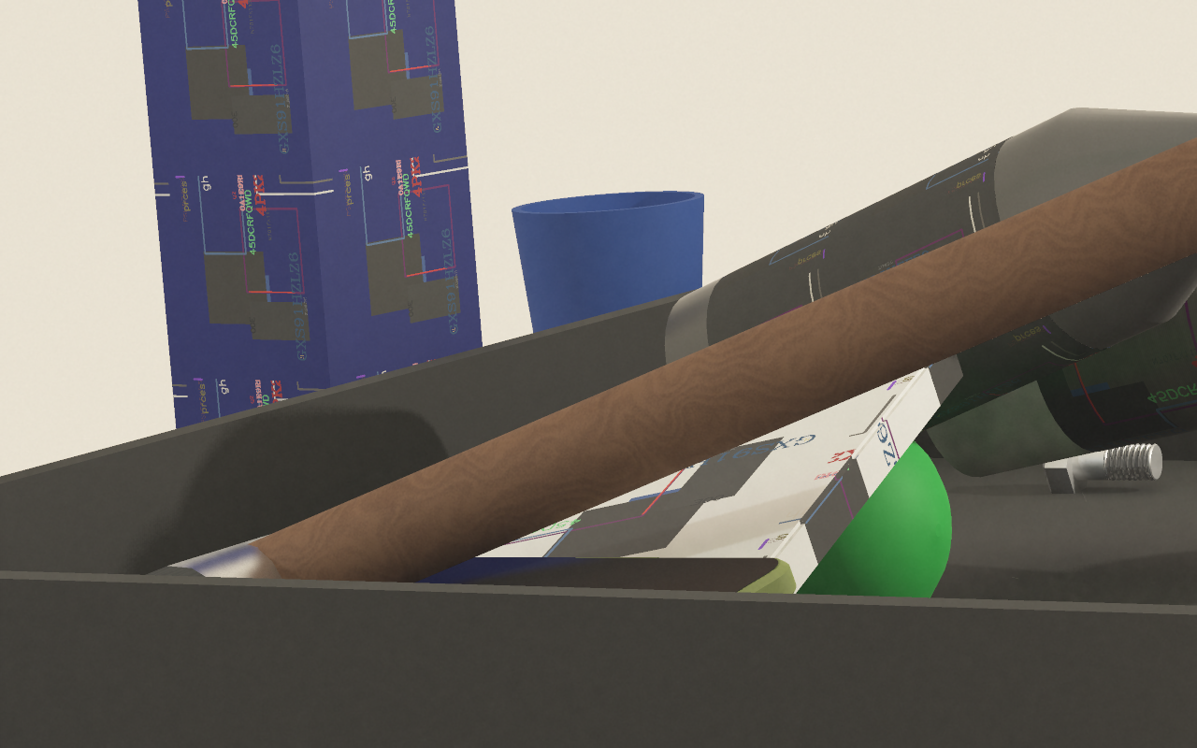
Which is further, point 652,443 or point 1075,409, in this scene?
point 1075,409

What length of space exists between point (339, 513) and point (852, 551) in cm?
16.3

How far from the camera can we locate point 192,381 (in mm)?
1362

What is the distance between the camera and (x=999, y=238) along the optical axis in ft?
3.437

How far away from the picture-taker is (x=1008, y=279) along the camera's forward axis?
1.044m

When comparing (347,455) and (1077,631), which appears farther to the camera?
(347,455)

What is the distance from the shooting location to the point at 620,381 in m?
1.419

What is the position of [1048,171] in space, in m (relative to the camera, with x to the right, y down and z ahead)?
(0.119, -0.054, 1.196)

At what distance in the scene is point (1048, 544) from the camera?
1.365 m

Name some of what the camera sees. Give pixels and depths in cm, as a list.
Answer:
- bolt (1104, 467): 144.9 cm

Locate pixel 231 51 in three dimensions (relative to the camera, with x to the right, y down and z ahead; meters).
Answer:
(-0.108, -0.095, 1.332)

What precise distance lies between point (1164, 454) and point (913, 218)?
31.3cm

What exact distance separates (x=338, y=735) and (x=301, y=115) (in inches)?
15.14

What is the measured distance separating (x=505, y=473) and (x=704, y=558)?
0.065 meters

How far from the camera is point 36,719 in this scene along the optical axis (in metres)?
1.009

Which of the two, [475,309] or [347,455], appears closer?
[347,455]

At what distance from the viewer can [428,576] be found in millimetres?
1096

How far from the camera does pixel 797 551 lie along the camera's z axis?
3.515ft
